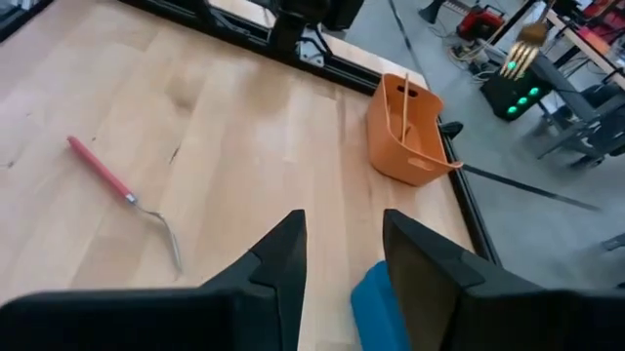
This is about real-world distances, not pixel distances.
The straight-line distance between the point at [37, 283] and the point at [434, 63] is 3.70 m.
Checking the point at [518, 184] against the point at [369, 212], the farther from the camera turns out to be the point at [518, 184].
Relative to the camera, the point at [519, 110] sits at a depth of 3.16 m.
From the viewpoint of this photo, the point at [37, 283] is 0.27 m away.
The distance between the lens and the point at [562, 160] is 3.24 m.
